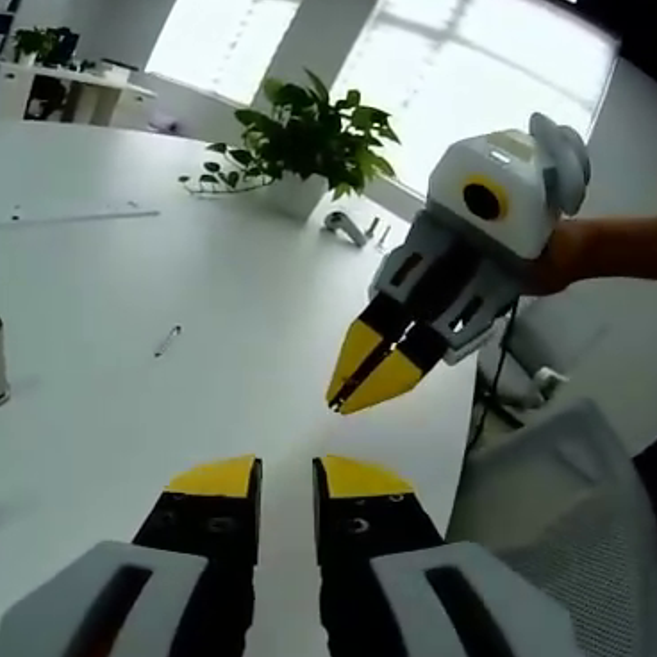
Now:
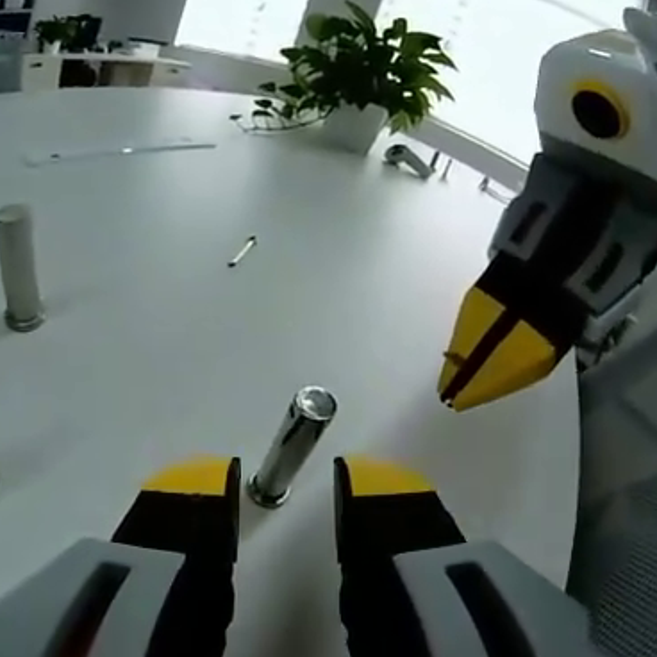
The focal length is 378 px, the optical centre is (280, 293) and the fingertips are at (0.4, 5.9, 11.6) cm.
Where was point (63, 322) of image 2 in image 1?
[28, 399]
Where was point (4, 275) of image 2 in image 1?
out of view
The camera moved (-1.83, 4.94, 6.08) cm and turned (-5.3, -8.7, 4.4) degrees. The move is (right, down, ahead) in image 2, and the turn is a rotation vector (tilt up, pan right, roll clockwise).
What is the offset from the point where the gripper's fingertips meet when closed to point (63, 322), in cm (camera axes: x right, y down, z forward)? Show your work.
Match in image 1: (28, 399)
Lens distortion: too large to triangulate
Depth by eye ≈ 18.5 cm
Right of the camera ≈ -12.1 cm
Down from the camera ≈ 1.6 cm
From the fingertips = (right, down, depth) − fingertips = (-12.1, 1.6, 18.5) − (0.4, 5.9, 11.6) = (-12.5, -4.3, 6.9) cm
Between the fingers? no
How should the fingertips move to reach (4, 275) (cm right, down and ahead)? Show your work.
Match in image 1: out of view, so can't triangulate
Depth by eye ≈ 15.2 cm
Right of the camera ≈ -13.8 cm
Down from the camera ≈ -0.9 cm
From the fingertips = (right, down, depth) − fingertips = (-13.8, -0.9, 15.2) − (0.4, 5.9, 11.6) = (-14.2, -6.8, 3.6) cm
Between the fingers? no
